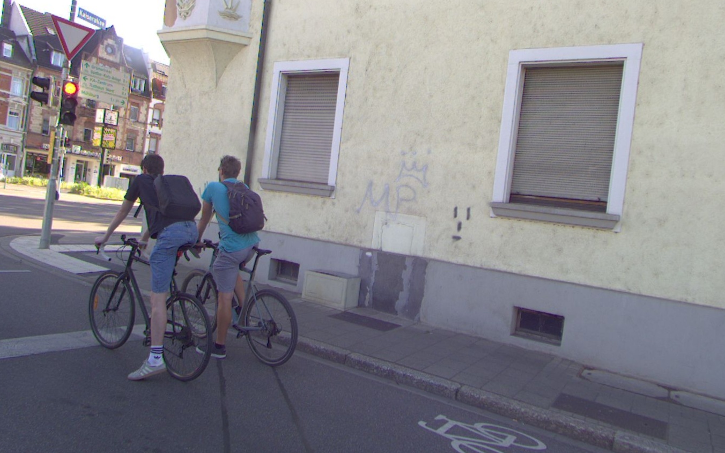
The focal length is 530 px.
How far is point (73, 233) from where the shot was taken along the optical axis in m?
13.2

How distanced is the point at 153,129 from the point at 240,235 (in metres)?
68.1

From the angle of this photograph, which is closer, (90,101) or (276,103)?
(276,103)

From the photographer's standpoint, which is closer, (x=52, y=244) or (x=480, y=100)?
(x=480, y=100)

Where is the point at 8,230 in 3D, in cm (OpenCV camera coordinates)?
(-840, 9, 1261)

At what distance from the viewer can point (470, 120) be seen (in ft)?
23.0

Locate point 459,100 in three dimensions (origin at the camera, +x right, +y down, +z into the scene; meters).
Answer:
(1.32, -1.64, 7.10)

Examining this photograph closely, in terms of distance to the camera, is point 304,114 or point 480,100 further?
point 304,114

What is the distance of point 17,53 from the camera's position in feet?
178

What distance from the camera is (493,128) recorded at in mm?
6855

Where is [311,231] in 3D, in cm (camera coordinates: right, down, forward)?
(-79, 7, 834)

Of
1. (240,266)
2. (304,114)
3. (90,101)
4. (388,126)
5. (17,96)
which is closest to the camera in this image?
(240,266)

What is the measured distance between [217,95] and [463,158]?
15.9ft

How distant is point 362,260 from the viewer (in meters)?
7.76

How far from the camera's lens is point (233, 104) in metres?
9.34

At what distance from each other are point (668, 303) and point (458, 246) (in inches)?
98.2

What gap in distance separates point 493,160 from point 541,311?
1.93 metres

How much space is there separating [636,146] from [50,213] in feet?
61.5

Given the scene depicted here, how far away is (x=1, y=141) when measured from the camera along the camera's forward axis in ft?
173

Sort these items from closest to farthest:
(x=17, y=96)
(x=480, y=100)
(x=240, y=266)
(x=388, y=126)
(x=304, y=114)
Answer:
(x=240, y=266) < (x=480, y=100) < (x=388, y=126) < (x=304, y=114) < (x=17, y=96)

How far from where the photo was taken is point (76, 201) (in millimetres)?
26960

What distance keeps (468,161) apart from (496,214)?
81 centimetres

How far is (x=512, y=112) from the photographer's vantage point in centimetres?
672
